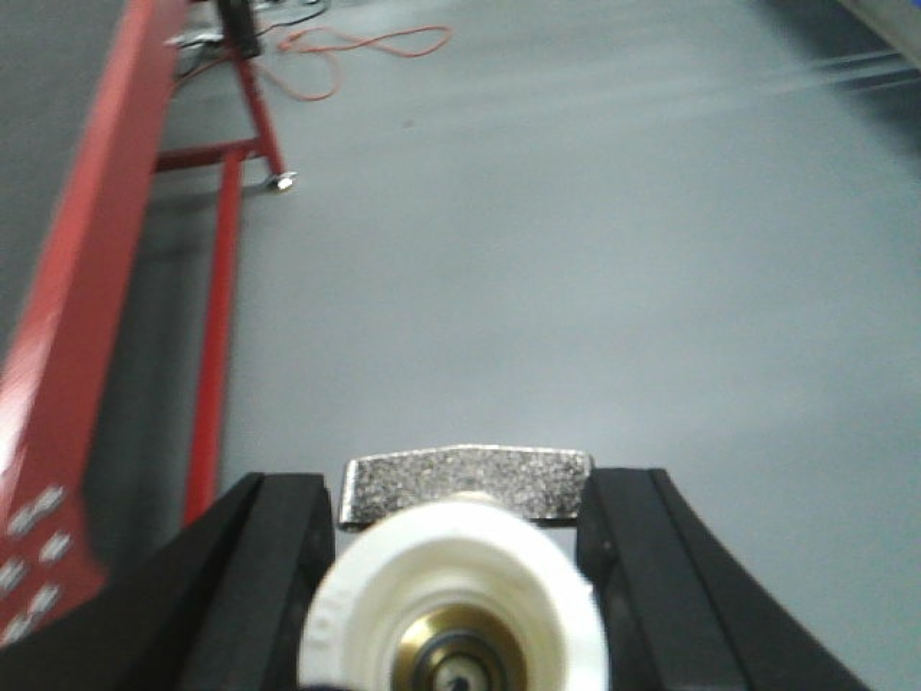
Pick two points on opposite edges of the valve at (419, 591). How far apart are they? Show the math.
True span ≈ 4.5 cm
Edges: (317, 591), (592, 591)
Apparent span = 592 - 317 = 275 px
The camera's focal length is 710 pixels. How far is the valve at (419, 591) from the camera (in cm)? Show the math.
Distance = focal length · true span / apparent span = 710 · 4.5 / 275 = 11.6 cm
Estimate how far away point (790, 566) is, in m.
1.157
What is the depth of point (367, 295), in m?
1.596
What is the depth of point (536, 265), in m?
1.622
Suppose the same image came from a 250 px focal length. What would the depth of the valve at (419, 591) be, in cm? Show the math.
Distance = focal length · true span / apparent span = 250 · 4.5 / 275 = 4.1 cm
